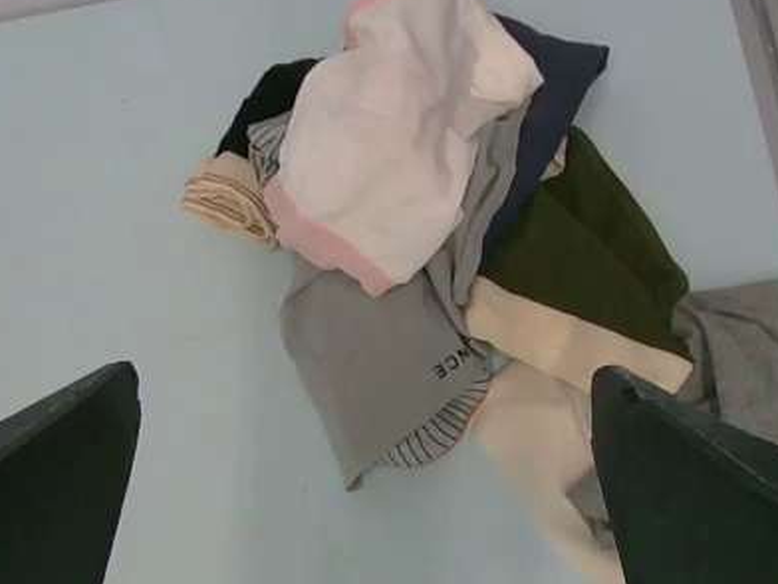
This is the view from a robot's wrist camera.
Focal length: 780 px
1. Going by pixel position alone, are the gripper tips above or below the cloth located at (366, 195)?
In the image, the gripper tips are below the cloth located at (366, 195).
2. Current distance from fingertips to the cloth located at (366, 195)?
It's 27.7 cm.
